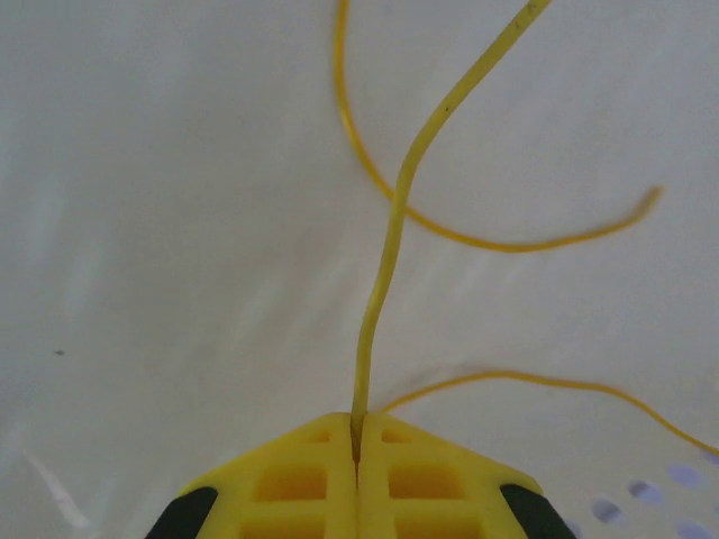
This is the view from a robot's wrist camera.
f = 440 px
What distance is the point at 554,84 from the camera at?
11.1 centimetres or so.
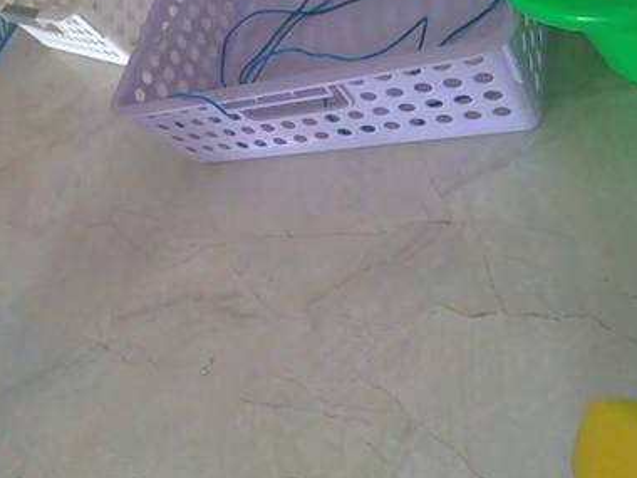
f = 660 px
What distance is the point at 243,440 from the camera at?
35.1 centimetres or so.
